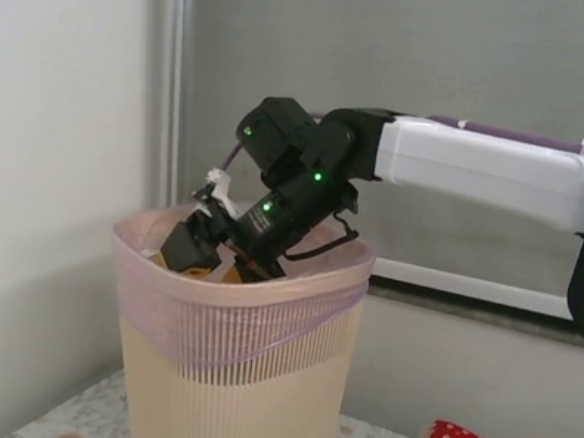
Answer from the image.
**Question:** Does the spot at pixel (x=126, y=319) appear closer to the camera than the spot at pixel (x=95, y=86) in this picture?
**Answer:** Yes.

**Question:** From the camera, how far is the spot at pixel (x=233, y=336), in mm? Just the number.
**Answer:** 502

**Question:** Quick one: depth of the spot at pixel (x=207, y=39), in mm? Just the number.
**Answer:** 935

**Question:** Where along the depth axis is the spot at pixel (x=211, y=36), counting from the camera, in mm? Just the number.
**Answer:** 930

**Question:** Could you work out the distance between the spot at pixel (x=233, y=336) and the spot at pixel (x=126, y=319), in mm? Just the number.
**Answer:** 149

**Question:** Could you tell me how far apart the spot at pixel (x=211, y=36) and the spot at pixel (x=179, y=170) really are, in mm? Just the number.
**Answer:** 220

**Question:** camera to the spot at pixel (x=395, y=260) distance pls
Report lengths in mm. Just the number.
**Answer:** 877

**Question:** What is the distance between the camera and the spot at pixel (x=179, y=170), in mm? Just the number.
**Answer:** 974

